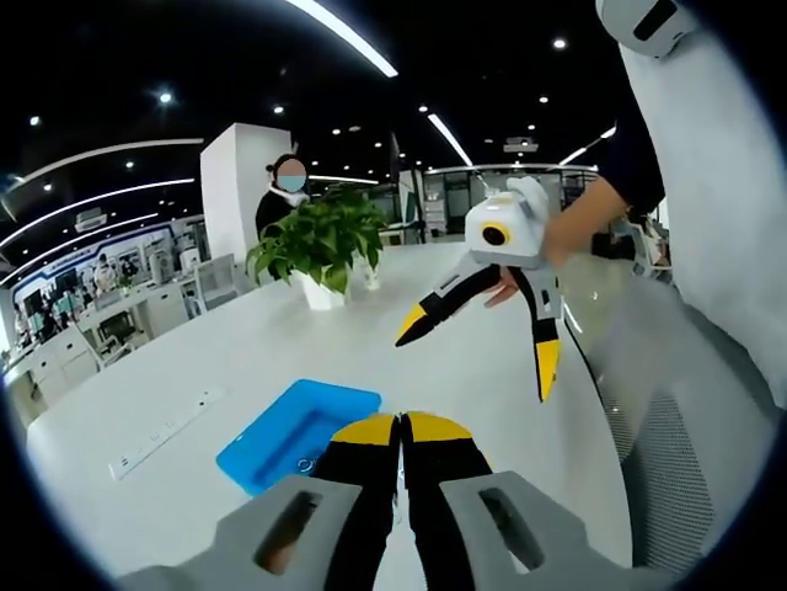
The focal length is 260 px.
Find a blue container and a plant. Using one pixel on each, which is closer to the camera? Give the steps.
Blue container: pixel (283, 443), depth ≈ 25.4 cm
Plant: pixel (315, 240), depth ≈ 56.9 cm
Compare the depths: 25.4 < 56.9
Answer: blue container
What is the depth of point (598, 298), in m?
2.467
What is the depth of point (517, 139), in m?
4.414
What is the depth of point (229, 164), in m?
2.351
